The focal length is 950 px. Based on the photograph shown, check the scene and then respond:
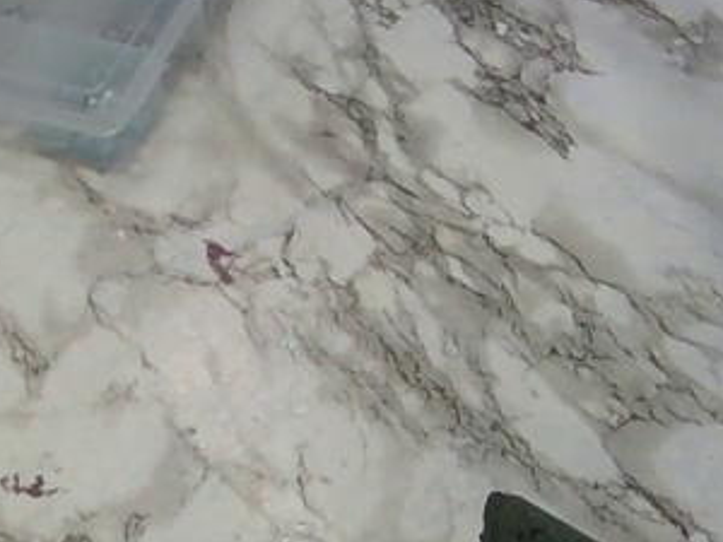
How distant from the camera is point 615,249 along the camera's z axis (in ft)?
1.434

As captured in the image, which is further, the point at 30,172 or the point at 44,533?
the point at 30,172

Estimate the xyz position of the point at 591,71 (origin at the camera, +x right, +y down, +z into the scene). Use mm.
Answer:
(112, -97, 501)

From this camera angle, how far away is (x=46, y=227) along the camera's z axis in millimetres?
447

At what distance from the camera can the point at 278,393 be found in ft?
1.296

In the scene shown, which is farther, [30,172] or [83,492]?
[30,172]

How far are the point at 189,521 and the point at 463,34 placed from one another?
0.294 m

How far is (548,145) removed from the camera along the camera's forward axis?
47.3 cm

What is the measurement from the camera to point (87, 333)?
41.2 cm

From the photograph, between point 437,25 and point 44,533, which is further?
point 437,25

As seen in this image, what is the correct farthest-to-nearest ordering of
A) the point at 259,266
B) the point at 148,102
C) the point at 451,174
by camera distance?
the point at 148,102
the point at 451,174
the point at 259,266

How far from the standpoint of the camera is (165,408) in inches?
15.39

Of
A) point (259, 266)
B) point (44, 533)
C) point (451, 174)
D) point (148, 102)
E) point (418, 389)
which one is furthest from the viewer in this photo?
point (148, 102)

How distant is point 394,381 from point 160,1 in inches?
8.76

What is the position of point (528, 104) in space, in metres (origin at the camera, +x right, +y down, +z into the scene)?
(0.080, -0.079, 0.488)

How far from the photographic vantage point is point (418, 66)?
19.86 inches

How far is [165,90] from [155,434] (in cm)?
19.9

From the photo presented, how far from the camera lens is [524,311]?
41.8 cm

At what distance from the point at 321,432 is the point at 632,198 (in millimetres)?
182

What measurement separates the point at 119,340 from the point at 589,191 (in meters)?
0.225

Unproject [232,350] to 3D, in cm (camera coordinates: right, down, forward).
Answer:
(-5.6, 3.5, 40.7)

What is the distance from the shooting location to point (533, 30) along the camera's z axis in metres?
0.519

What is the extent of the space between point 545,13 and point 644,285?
0.173 metres
